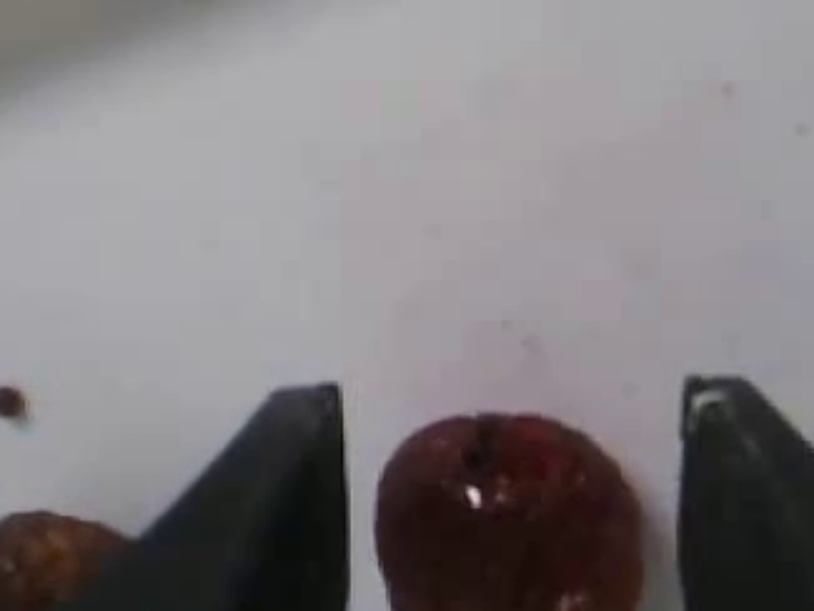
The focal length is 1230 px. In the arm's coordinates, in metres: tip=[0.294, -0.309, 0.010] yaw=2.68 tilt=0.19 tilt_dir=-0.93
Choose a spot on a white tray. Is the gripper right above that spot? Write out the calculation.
White tray: at (702, 51)
Spot straight below the gripper: (530, 416)
Gap right in the picture ≈ 0.016 m
Gap up in the picture ≈ 0.037 m
Picture right, in the arm's axes = (cos(yaw), sin(yaw)) = (cos(2.68), sin(2.68)) = (-0.895, 0.445)
Picture up, in the arm's axes = (-sin(yaw), cos(yaw)) = (-0.445, -0.895)
Move = gap right · picture right + gap up · picture up = 0.016 · (-0.895, 0.445) + 0.037 · (-0.445, -0.895) = (-0.031, -0.026) m
Target = tip + move = (0.294, -0.309) + (-0.031, -0.026) = (0.263, -0.335) m
Length of the move = √((-0.031)² + (-0.026)²) = 0.040 m
Lined up (within 0.02 m)? 0.040 ≥ 0.02, so no
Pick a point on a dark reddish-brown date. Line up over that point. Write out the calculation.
Dark reddish-brown date: at (509, 532)
Spot straight below the gripper: (530, 416)
Gap right in the picture ≈ -0.001 m
Gap up in the picture ≈ -0.009 m
Picture right, in the arm's axes = (cos(yaw), sin(yaw)) = (cos(2.68), sin(2.68)) = (-0.895, 0.445)
Picture up, in the arm's axes = (-sin(yaw), cos(yaw)) = (-0.445, -0.895)
Move = gap right · picture right + gap up · picture up = -0.001 · (-0.895, 0.445) + (-0.009) · (-0.445, -0.895) = (0.005, 0.008) m
Target = tip + move = (0.294, -0.309) + (0.005, 0.008) = (0.299, -0.301) m
Length of the move = √(0.005² + 0.008²) = 0.009 m
Already lined up (within 0.02 m)? 0.009 < 0.02, so yes
